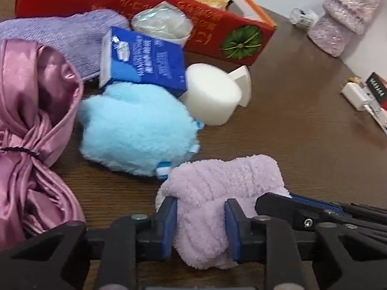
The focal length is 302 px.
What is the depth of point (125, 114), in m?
0.195
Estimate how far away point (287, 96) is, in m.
0.407
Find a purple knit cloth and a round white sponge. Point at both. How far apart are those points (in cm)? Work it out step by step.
Purple knit cloth: at (62, 35), depth ≈ 21.5 cm
Round white sponge: at (212, 95), depth ≈ 26.6 cm
Offset in the image plane ≈ 12.9 cm
Depth offset = 26.6 - 21.5 = 5.1 cm
Straight-line distance = sqrt(offset in the image plane^2 + depth offset^2) = sqrt(12.9^2 + 5.1^2) = 13.9 cm
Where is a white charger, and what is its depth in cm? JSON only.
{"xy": [356, 95], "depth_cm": 51.3}
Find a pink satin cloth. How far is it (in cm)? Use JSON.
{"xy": [26, 103], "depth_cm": 13.7}
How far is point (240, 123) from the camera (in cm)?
30.7
